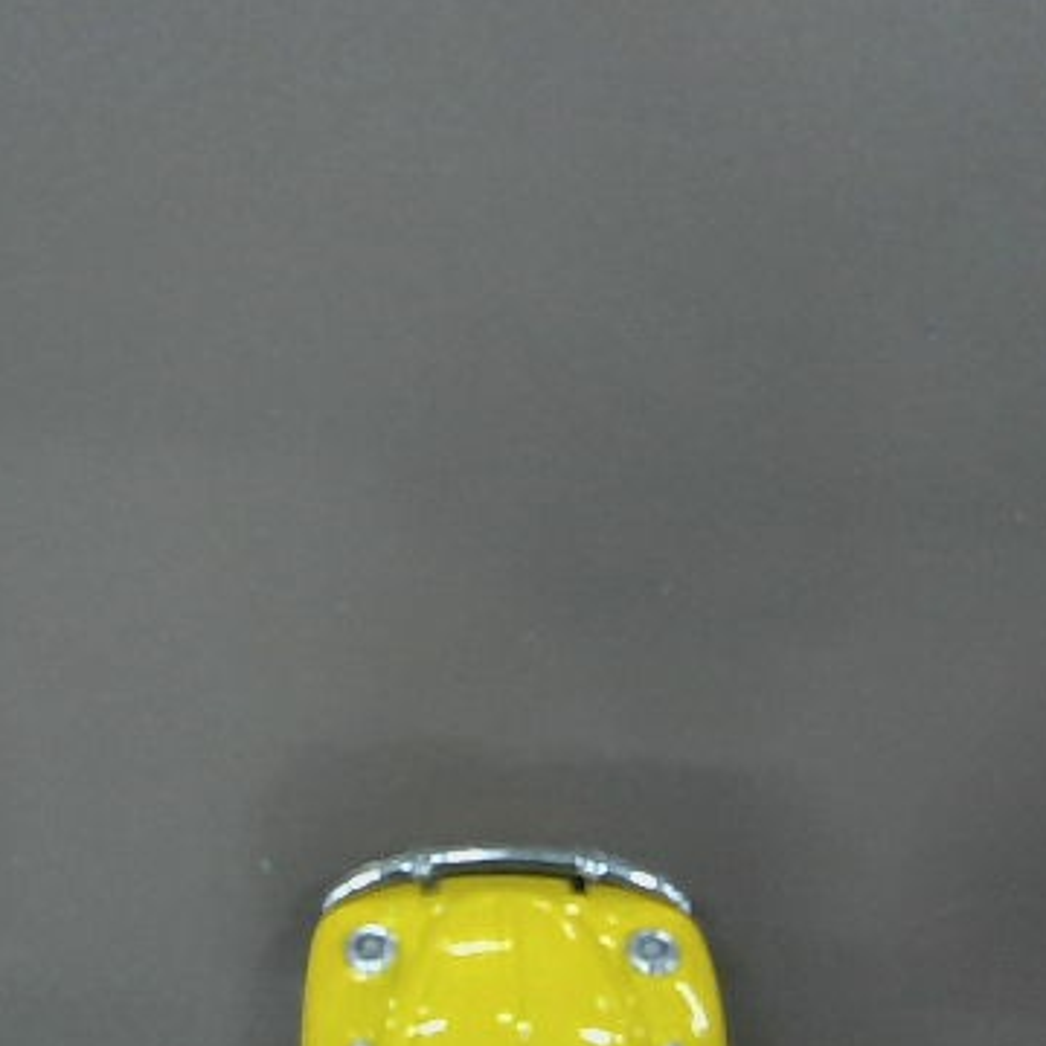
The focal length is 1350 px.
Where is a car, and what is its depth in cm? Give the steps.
Position in the image: (512, 1009)
Endpoints: (303, 1011), (722, 1011)
Size in pixels = 722 - 303 = 419 px
Physical size ~ 4.6 cm
Depth = focal length * physical size / size in pixels = 1350 * 4.6 / 419 = 14.8 cm
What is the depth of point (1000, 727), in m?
0.166
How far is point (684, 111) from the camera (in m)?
0.163
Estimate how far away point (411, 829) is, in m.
0.169
